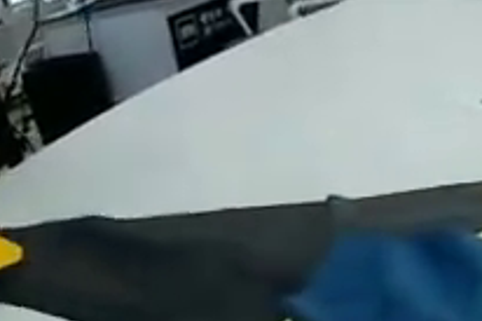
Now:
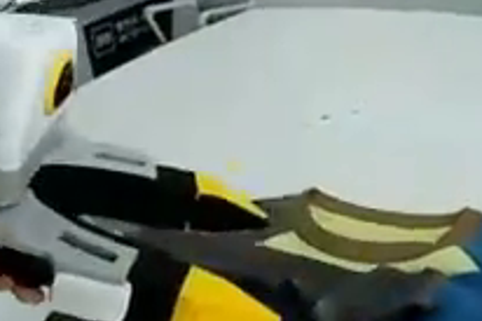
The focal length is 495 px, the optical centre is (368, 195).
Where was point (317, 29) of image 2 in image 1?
[440, 16]
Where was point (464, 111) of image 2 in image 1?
out of view
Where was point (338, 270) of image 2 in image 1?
out of view
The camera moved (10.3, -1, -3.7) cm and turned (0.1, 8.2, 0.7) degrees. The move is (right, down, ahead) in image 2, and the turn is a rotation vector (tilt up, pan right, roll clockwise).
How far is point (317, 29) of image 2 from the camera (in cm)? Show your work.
Same point in image 1: (440, 16)
Lens distortion: too large to triangulate
Depth by eye ≈ 90.4 cm
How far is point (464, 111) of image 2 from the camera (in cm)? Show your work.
Same point in image 1: out of view, so can't triangulate
Depth by eye ≈ 54.4 cm
